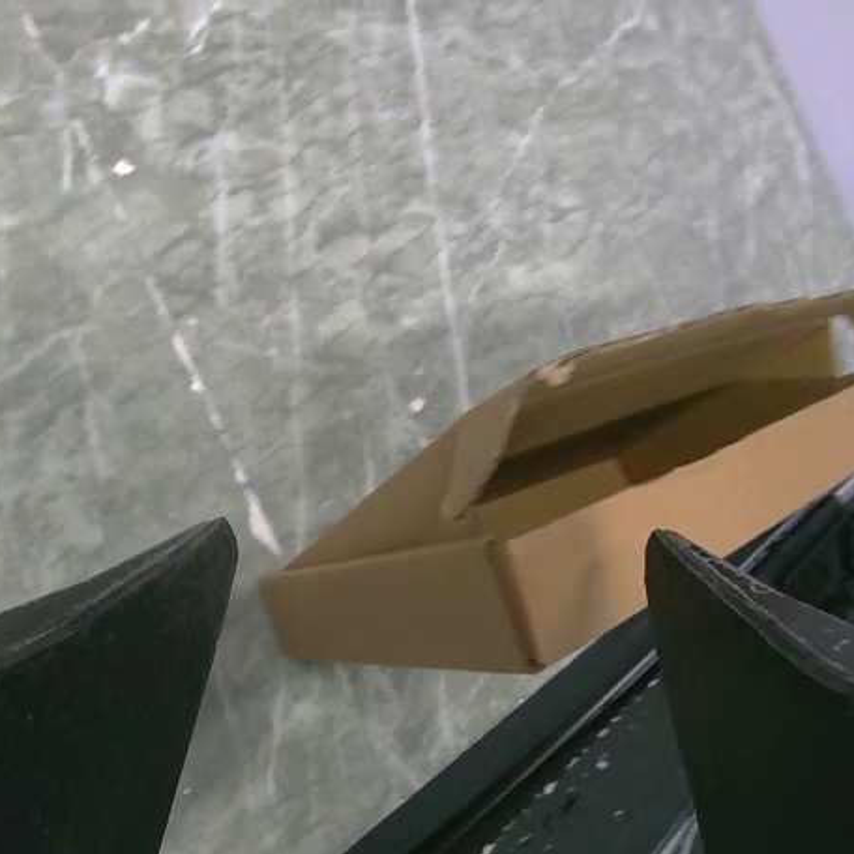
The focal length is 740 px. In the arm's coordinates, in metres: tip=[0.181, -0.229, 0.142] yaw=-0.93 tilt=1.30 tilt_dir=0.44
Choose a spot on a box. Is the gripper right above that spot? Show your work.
Box: at (495, 557)
Going straight down, the gripper lands at: (222, 611)
Offset right in the picture ≈ 0.014 m
Offset up in the picture ≈ -0.002 m
Picture right, in the arm's axes = (cos(yaw), sin(yaw)) = (cos(-0.93), sin(-0.93)) = (0.598, -0.802)
Picture up, in the arm's axes = (-sin(yaw), cos(yaw)) = (0.802, 0.598)
Move = offset right × picture right + offset up × picture up = 0.014 × (0.598, -0.802) + (-0.002) × (0.802, 0.598) = (0.007, -0.012) m
New position = tip + move = (0.181, -0.229) + (0.007, -0.012) = (0.188, -0.241) m
Length of the move = √(0.007² + (-0.012)²) = 0.014 m
Lined up (within 0.02 m)? 0.014 < 0.02, so yes
